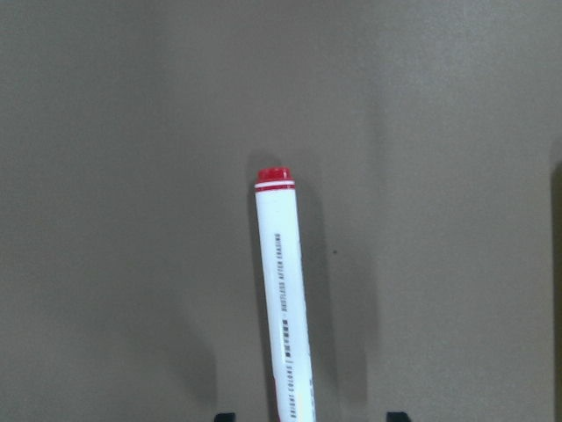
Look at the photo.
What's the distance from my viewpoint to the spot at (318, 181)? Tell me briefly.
The spot at (318, 181) has a depth from the camera of 18.3cm.
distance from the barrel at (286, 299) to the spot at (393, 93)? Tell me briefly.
Between the barrel at (286, 299) and the spot at (393, 93), the distance is 9.7cm.
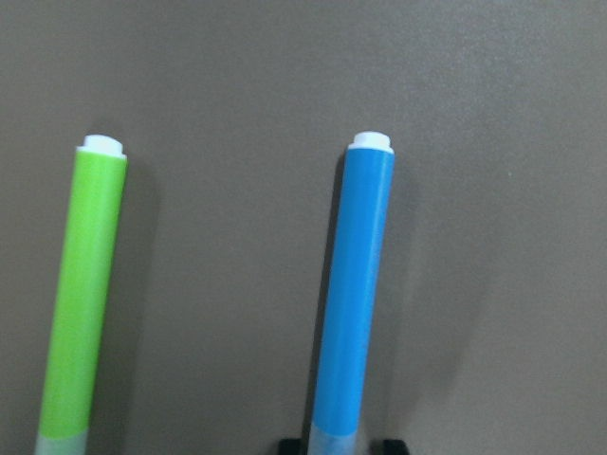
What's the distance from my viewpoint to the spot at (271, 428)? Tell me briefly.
The spot at (271, 428) has a depth from the camera of 15.3cm.
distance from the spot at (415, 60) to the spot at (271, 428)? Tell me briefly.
Between the spot at (415, 60) and the spot at (271, 428), the distance is 13.8cm.
